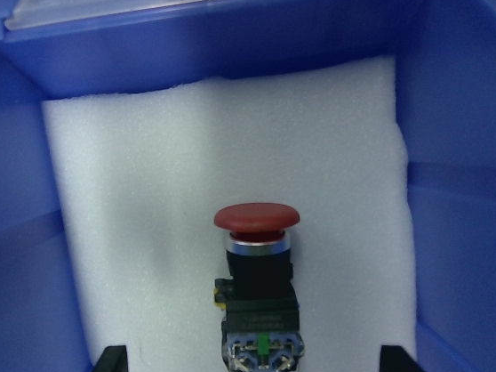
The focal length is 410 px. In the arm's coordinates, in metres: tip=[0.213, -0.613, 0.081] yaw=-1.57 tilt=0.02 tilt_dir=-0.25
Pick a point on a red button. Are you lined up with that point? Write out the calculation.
Red button: pixel (252, 222)
Where the gripper would land: (253, 331)
Error right in the image ≈ 0.000 m
Error up in the image ≈ 0.050 m
Image right, in the arm's axes = (cos(yaw), sin(yaw)) = (cos(-1.57), sin(-1.57)) = (0.001, -1.000)
Image up, in the arm's axes = (-sin(yaw), cos(yaw)) = (1.000, 0.001)
Move = error right × image right + error up × image up = 0.000 × (0.001, -1.000) + 0.050 × (1.000, 0.001) = (0.050, 0.000) m
New position = tip + move = (0.213, -0.613) + (0.050, 0.000) = (0.263, -0.613) m
Length of the move = √(0.050² + 0.000²) = 0.050 m
Lined up (within 0.02 m)? 0.050 ≥ 0.02, so no
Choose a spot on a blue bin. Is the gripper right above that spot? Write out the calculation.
Blue bin: pixel (12, 350)
Where the gripper would land: (253, 331)
Error right in the image ≈ -0.092 m
Error up in the image ≈ 0.006 m (measured parallel to the ground, though from here the point appears below the landing spot)
Image right, in the arm's axes = (cos(yaw), sin(yaw)) = (cos(-1.57), sin(-1.57)) = (0.001, -1.000)
Image up, in the arm's axes = (-sin(yaw), cos(yaw)) = (1.000, 0.001)
Move = error right × image right + error up × image up = -0.092 × (0.001, -1.000) + 0.006 × (1.000, 0.001) = (0.006, 0.092) m
New position = tip + move = (0.213, -0.613) + (0.006, 0.092) = (0.219, -0.521) m
Length of the move = √(0.006² + 0.092²) = 0.092 m
Lined up (within 0.02 m)? 0.092 ≥ 0.02, so no
